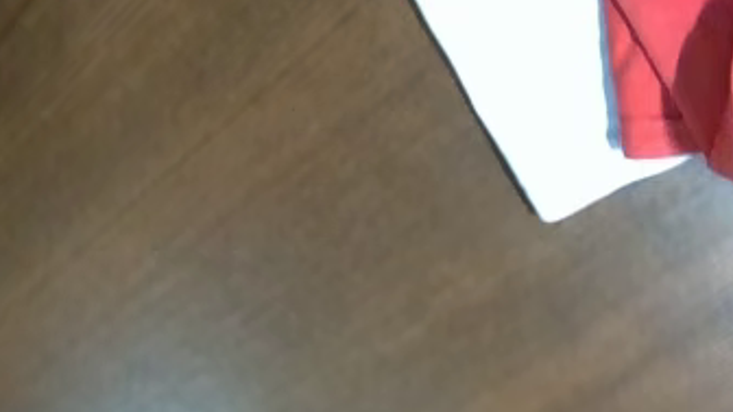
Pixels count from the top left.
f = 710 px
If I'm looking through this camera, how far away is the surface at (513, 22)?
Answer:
232mm
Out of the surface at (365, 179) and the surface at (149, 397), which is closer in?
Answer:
the surface at (365, 179)
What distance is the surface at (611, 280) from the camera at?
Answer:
271mm
